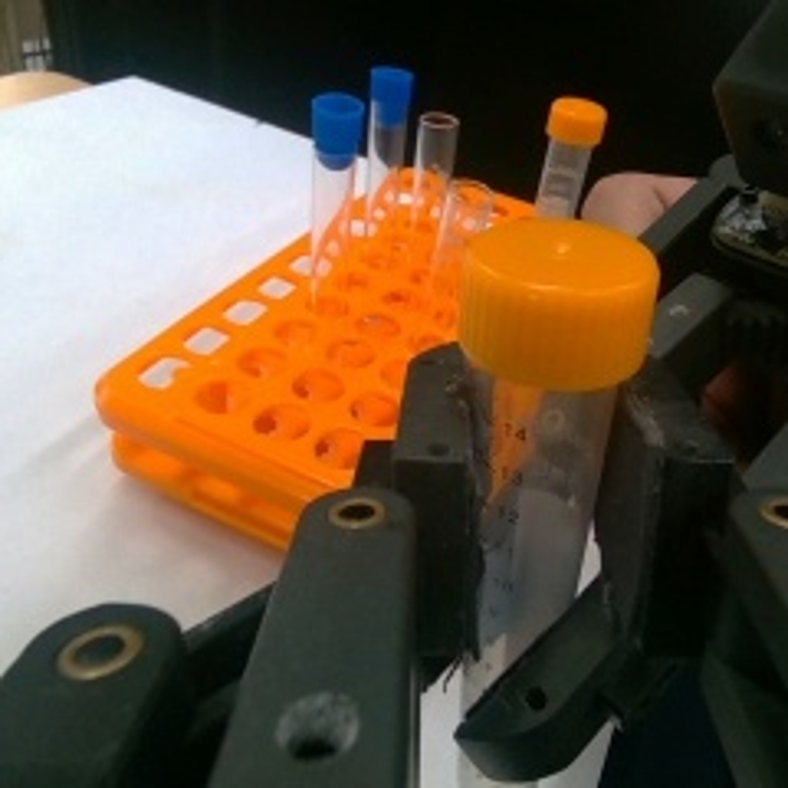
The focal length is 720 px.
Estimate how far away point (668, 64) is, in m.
0.931
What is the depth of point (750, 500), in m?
0.073
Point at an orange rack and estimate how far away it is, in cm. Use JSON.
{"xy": [244, 402], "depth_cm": 23.7}
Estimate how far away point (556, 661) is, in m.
0.090
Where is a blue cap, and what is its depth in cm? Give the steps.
Pixel: (336, 109)
Edges: (338, 93), (338, 165)
Size in the image = 165 - 93 = 72 px
True size ≈ 2.3 cm
Depth = focal length * true size / size in the image = 720 * 2.3 / 72 = 23.0 cm
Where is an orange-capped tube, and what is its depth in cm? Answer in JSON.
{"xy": [559, 277], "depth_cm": 7.6}
